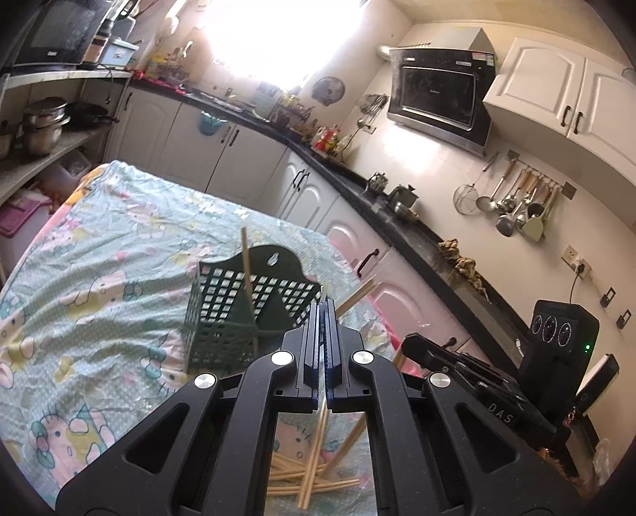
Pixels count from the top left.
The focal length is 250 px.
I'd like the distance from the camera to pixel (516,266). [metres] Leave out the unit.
0.829
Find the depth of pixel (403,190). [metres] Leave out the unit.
1.268
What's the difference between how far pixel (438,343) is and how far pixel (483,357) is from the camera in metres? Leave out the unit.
0.120
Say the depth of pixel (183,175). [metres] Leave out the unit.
1.456
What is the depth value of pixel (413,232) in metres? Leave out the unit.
1.008
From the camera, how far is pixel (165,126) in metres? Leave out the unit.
1.193
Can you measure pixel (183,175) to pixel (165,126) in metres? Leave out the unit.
0.380
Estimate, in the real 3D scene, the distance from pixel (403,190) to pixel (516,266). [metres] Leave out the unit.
0.731
